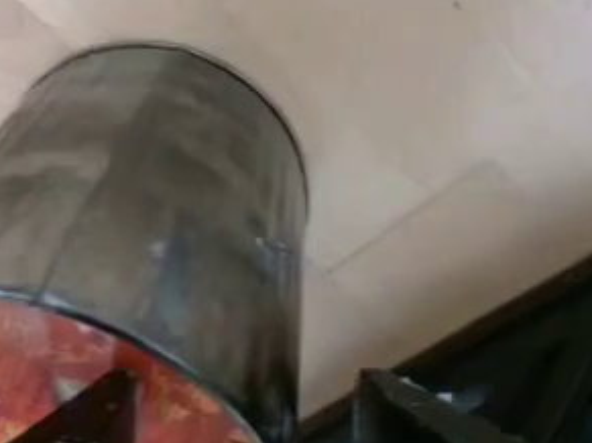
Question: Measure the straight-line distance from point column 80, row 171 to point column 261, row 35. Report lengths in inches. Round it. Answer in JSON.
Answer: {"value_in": 2}

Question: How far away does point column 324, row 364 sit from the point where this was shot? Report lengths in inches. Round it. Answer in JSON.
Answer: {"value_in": 7}

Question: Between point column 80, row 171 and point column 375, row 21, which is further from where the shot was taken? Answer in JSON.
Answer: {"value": "point column 375, row 21"}

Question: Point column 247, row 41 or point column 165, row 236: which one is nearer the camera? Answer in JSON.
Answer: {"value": "point column 165, row 236"}

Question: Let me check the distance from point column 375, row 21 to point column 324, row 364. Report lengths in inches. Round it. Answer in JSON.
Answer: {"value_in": 4}

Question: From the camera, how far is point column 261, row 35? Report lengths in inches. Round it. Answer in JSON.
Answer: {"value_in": 6}

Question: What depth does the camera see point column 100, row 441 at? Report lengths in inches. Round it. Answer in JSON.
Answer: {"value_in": 3}

